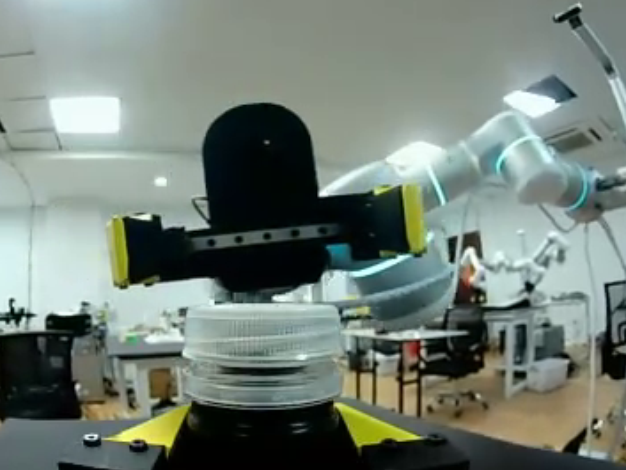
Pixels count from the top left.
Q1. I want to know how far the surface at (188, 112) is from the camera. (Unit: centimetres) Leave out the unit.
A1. 261

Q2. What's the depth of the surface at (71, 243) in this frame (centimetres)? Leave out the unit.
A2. 363

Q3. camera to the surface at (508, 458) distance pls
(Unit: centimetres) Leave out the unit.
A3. 36

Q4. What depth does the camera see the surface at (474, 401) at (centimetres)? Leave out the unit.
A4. 305

